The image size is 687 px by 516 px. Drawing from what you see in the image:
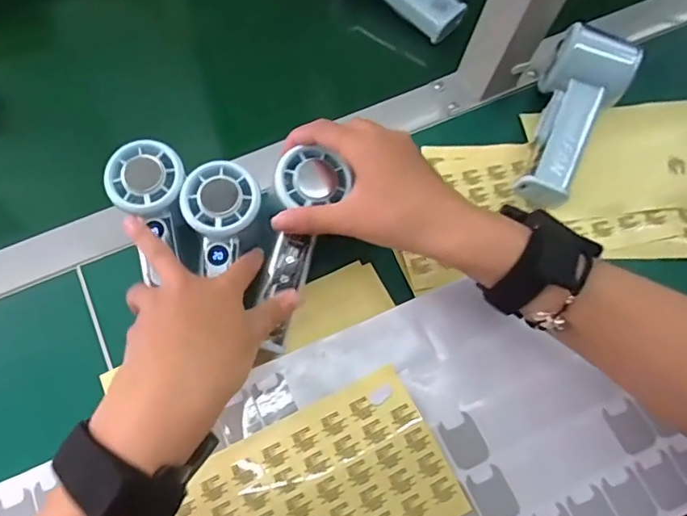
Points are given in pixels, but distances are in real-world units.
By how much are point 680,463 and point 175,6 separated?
0.987m

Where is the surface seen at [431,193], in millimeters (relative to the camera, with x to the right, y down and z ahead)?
(53, -40, 333)

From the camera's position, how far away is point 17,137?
100.5cm

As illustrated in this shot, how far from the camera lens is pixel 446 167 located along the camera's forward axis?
45.9 cm

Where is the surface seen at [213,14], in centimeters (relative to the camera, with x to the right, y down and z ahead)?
(-24.8, -45.8, 96.3)

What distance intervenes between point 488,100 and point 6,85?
0.953m

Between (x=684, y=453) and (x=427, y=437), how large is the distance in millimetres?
173

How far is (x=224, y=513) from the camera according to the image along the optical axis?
0.315 m

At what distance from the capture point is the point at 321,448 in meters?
0.337

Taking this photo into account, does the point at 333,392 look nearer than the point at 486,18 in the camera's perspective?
Yes

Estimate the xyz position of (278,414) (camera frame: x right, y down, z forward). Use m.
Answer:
(-0.045, 0.106, 0.344)

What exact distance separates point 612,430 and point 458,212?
0.618 feet

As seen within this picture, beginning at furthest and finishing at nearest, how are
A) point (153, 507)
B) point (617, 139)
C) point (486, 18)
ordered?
point (617, 139) > point (486, 18) > point (153, 507)

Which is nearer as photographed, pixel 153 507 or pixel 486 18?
pixel 153 507

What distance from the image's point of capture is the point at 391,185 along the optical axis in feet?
1.112

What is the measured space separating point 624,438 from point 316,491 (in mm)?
212

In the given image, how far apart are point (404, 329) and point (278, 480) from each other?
0.448ft

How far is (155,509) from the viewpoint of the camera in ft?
0.727

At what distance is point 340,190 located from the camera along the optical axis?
0.381m

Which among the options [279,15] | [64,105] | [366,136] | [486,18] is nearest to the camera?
[366,136]

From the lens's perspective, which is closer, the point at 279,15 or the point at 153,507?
the point at 153,507

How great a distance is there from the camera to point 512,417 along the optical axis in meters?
0.370

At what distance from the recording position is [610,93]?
0.458m
